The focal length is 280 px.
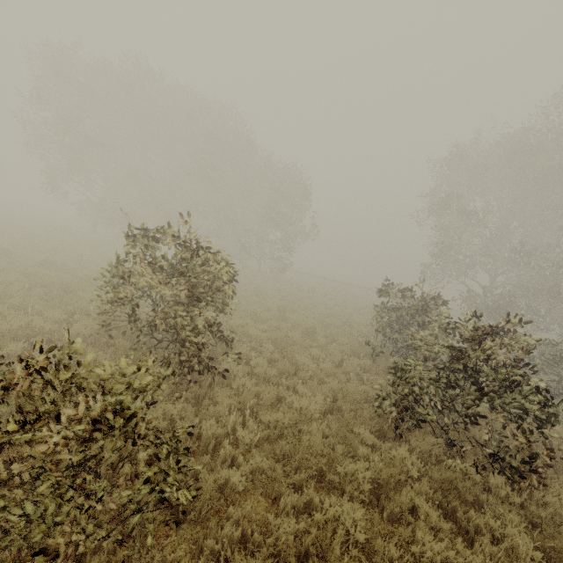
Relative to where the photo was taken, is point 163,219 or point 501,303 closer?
point 501,303

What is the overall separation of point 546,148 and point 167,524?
27.9 m

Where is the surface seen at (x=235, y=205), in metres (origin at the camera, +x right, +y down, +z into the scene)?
(-5.13, -8.45, 31.27)

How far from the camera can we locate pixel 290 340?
11.0 meters

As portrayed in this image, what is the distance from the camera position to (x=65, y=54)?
23.5 metres

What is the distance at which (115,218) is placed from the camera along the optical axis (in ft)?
89.0

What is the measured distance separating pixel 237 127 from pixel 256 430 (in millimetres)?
29243

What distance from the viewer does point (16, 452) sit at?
219 cm

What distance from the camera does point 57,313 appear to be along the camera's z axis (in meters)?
7.95

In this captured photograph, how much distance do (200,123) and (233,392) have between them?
28.2 meters

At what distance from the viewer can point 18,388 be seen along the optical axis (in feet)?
6.65

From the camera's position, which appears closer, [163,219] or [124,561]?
[124,561]

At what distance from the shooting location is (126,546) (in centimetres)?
330

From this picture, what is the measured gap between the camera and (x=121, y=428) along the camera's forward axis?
250cm

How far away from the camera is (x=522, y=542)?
12.7 ft

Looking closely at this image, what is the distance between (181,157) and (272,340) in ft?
92.3

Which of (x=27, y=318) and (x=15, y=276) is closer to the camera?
(x=27, y=318)

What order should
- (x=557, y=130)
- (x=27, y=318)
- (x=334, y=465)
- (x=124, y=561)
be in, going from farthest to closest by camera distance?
(x=557, y=130) > (x=27, y=318) > (x=334, y=465) > (x=124, y=561)

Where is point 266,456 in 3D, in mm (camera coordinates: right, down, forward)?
(-286, 3242, 5227)

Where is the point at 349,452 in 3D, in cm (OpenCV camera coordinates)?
(134, 336, 554)

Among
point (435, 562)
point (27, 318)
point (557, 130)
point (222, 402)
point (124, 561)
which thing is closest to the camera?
point (124, 561)

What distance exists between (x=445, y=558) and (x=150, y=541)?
397cm

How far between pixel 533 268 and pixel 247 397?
22081mm
